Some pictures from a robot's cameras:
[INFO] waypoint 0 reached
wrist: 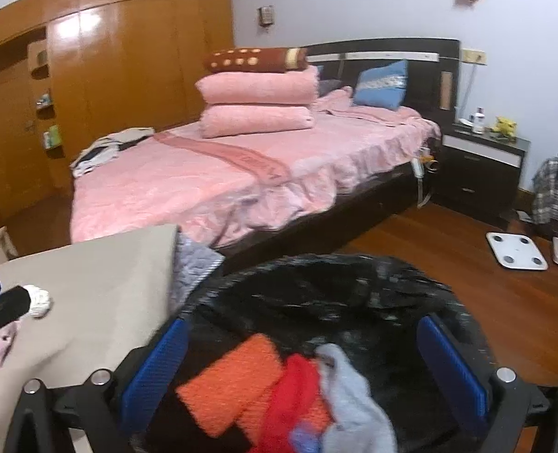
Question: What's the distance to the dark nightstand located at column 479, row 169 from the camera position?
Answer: About 47.6 inches

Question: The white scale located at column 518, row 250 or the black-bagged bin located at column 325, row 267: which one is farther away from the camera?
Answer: The white scale

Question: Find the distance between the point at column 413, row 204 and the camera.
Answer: About 59.6 inches

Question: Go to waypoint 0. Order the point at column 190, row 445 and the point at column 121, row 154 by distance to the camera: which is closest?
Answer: The point at column 190, row 445

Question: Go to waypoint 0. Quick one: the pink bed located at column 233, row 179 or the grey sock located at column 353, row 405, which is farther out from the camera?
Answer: The pink bed

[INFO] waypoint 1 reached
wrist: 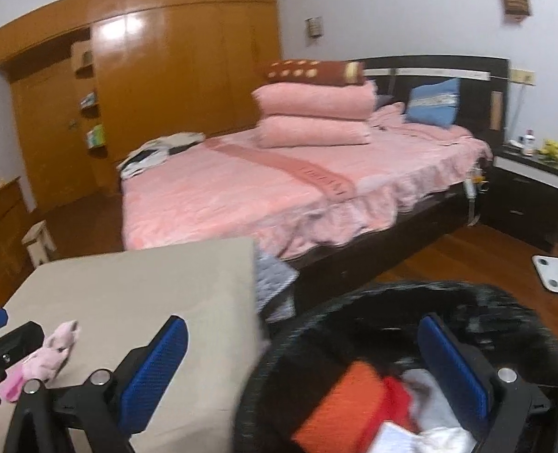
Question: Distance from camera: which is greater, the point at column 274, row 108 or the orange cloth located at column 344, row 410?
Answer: The point at column 274, row 108

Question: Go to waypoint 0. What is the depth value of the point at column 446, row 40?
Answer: About 51.1 inches

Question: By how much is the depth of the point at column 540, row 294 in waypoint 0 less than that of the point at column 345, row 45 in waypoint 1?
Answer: 62.0 inches

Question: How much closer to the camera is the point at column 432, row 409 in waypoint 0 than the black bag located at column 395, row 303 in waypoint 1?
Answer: 4.6 inches

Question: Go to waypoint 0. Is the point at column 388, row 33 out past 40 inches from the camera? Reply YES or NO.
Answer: YES

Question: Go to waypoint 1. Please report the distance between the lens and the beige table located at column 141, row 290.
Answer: About 16.8 inches

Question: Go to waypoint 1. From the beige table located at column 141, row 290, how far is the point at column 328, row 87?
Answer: About 48.6 inches

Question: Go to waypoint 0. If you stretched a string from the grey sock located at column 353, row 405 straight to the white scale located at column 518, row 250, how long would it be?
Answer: About 51.5 inches

